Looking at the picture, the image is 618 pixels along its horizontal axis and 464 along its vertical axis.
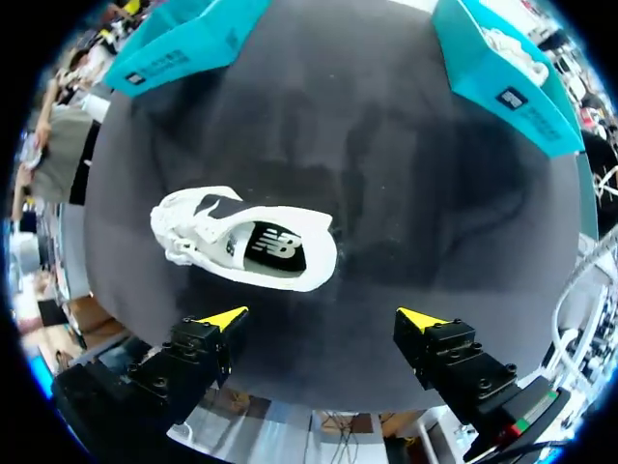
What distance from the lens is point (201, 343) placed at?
6.3 centimetres

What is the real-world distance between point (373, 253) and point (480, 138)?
0.946ft

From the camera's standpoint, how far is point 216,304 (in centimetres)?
29.3

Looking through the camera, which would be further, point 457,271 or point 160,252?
point 160,252

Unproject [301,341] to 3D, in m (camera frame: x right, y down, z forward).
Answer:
(-0.033, 0.164, 0.290)

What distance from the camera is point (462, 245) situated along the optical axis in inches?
10.47

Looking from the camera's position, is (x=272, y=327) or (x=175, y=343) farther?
(x=272, y=327)

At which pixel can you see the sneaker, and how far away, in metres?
(246, 242), 0.194 metres

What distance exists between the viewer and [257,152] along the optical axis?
268mm

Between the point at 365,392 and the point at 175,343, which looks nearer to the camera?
the point at 175,343

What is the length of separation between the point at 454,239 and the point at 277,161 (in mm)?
287

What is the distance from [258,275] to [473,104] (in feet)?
1.486

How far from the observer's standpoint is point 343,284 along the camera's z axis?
0.279m

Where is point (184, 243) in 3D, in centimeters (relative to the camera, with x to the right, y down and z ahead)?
(-15.8, 0.6, 19.4)

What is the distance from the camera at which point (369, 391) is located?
0.964 feet

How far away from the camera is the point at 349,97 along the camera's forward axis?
9.97 inches

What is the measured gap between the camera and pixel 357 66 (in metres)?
0.246

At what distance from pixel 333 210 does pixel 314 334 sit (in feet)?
0.621
